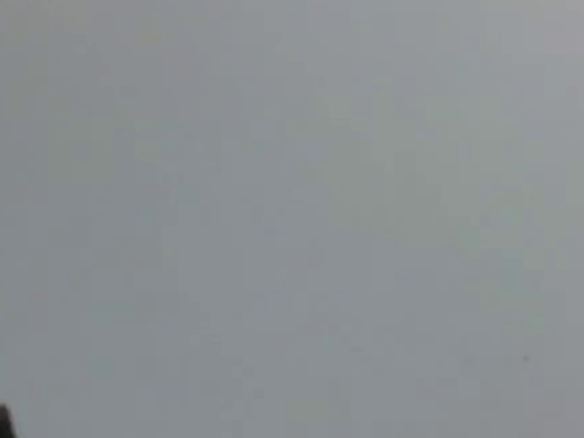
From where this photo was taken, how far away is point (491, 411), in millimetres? 561
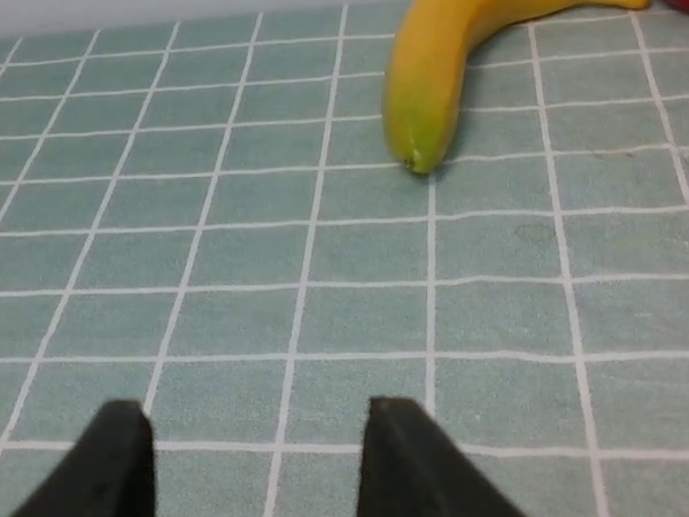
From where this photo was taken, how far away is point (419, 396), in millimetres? 334
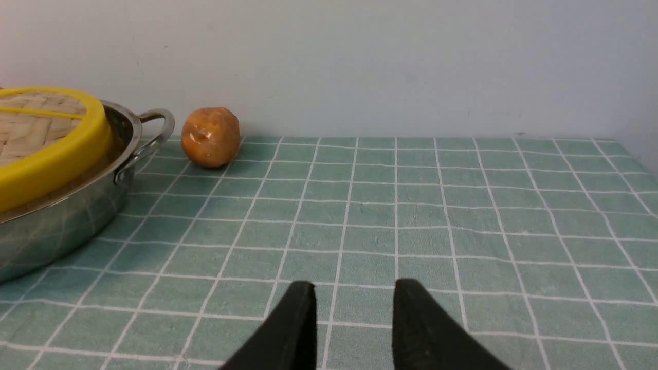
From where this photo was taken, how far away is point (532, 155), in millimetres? 498
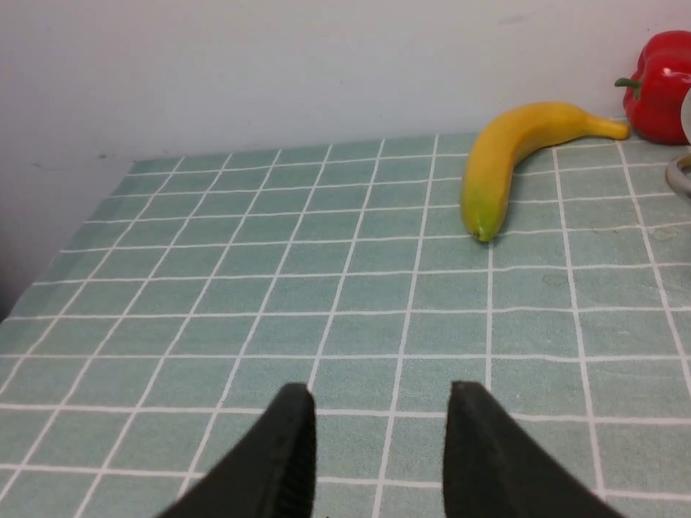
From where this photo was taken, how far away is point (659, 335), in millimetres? 331
